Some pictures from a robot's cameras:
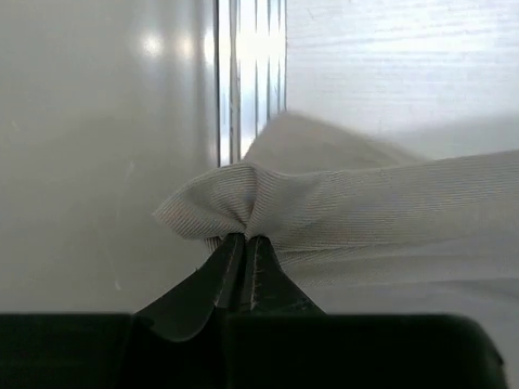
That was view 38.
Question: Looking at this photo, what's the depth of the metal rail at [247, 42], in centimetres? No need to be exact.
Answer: 32

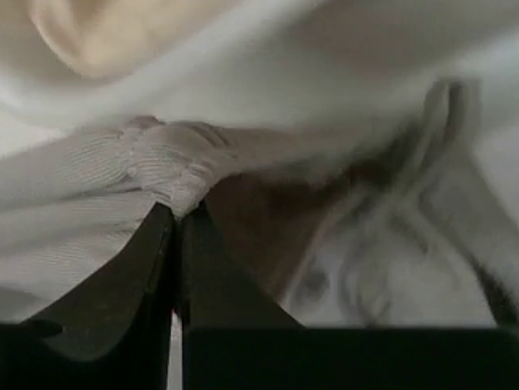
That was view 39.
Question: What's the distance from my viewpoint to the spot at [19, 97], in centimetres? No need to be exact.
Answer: 24

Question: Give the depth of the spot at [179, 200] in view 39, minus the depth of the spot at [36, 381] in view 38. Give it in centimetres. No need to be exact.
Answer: 11

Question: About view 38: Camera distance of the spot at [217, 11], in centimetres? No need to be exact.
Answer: 32

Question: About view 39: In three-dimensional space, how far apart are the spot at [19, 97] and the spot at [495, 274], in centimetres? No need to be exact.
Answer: 23

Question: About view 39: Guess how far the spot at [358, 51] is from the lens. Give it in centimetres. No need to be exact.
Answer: 31

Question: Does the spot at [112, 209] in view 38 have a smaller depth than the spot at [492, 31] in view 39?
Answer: No.

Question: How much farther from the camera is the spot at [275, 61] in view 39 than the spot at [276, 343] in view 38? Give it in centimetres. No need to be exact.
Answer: 31

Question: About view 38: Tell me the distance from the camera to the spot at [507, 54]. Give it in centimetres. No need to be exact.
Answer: 29

